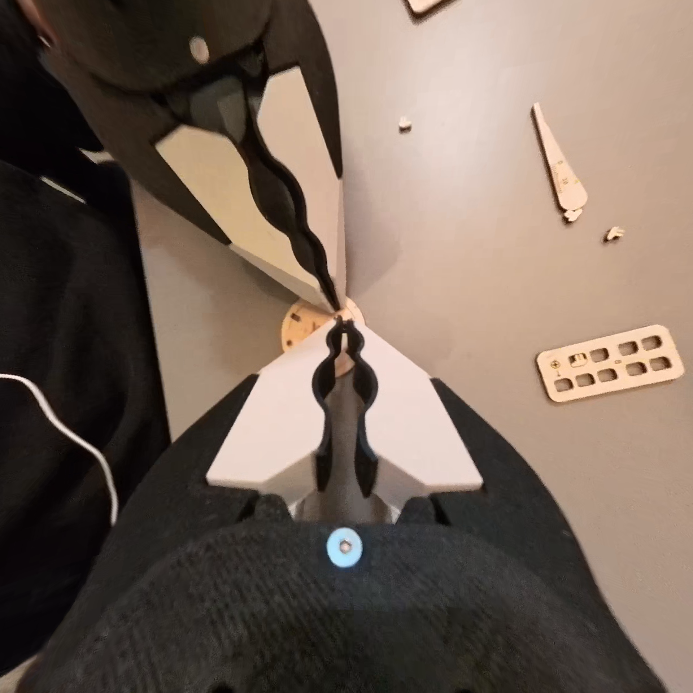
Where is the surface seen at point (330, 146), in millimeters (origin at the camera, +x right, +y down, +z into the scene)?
(-7, -86, 125)

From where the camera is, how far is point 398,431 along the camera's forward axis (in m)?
0.076

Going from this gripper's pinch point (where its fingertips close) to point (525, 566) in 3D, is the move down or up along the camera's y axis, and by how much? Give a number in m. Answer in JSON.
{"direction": "down", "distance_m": 0.053}

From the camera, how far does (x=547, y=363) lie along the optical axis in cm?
14.2

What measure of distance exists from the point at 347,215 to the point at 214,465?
15.5 centimetres

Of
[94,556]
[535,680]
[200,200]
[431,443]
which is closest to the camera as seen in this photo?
[535,680]

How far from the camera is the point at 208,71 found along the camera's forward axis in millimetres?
104

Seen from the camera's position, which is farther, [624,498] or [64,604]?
[64,604]

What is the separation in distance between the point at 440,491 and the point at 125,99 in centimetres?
15.4

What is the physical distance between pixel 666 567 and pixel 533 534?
14.1cm

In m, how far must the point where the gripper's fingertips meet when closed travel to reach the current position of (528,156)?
0.127

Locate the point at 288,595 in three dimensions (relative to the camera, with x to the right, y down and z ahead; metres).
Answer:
(-0.009, 0.038, 0.044)

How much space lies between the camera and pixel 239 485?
0.064 m

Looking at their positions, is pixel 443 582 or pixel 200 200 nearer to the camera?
pixel 443 582

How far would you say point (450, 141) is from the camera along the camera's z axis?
16.2 cm

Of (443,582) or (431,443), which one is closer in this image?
(443,582)

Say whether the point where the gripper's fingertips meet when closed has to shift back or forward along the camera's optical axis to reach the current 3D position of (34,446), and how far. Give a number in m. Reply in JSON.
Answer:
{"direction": "forward", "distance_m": 0.024}

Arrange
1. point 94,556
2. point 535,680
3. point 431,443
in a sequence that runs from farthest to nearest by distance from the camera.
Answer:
point 94,556
point 431,443
point 535,680

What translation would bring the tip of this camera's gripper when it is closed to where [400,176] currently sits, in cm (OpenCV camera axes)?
(3.1, -8.4, 1.6)

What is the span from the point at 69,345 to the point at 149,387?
55mm

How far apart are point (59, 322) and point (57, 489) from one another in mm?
109

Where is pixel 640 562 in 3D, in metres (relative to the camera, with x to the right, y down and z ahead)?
(0.131, 0.097, 0.130)

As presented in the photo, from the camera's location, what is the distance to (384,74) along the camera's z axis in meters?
0.174

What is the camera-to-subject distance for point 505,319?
15.0cm

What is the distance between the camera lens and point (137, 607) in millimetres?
43

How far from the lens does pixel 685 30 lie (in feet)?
0.449

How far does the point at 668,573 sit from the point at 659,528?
0.019 meters
